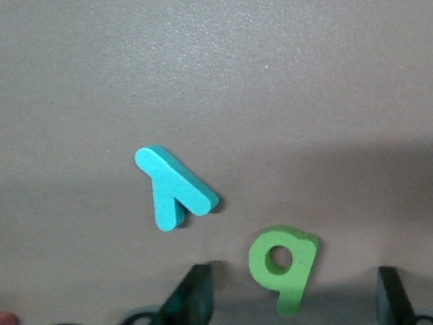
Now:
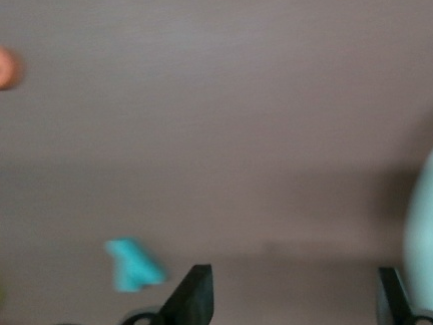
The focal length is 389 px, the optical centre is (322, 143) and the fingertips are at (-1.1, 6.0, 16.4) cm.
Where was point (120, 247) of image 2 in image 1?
[156, 160]
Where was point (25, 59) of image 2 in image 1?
out of view
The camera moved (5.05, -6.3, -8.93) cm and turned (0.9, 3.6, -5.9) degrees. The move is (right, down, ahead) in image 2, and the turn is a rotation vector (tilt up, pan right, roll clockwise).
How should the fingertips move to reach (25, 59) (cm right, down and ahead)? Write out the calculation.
Match in image 1: out of view, so can't triangulate
Depth by eye ≈ 23.1 cm
Right of the camera ≈ -17.9 cm
Down from the camera ≈ -5.0 cm
Offset = (right, down, depth) - fingertips = (-17.9, -5.0, 23.1) - (-1.1, 6.0, 16.4) = (-16.8, -11.0, 6.7) cm
Between the fingers? no
